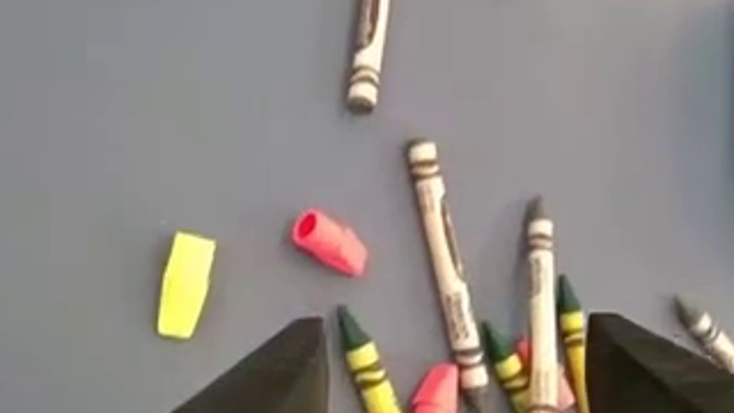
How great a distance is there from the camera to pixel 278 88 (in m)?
0.219

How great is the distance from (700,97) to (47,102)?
291 millimetres

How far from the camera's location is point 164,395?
177mm

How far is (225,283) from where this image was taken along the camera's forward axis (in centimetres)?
19.3

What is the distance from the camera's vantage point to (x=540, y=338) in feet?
0.774

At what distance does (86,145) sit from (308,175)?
6.2 centimetres

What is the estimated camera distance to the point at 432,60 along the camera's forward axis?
257 millimetres

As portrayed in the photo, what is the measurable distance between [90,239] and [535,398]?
0.136m

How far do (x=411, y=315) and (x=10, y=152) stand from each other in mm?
117

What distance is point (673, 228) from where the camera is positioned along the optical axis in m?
0.312

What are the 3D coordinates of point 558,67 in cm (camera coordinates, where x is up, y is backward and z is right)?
(5.5, -29.7, 7.6)

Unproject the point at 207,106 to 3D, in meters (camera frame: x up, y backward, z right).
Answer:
(0.027, -0.204, -0.043)

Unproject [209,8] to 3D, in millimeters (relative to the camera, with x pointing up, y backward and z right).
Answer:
(56, -214, -44)

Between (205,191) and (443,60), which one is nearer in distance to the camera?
(205,191)

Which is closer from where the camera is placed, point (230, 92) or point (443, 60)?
point (230, 92)

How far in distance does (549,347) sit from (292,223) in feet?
0.299

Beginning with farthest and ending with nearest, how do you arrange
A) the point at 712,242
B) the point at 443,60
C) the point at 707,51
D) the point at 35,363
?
the point at 707,51, the point at 712,242, the point at 443,60, the point at 35,363

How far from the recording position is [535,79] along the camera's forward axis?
286mm

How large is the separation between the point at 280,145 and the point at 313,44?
3.7cm

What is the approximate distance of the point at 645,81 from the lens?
33.0cm

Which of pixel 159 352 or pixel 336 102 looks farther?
pixel 336 102

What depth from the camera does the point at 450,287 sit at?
22.7cm

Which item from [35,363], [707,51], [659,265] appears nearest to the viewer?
[35,363]
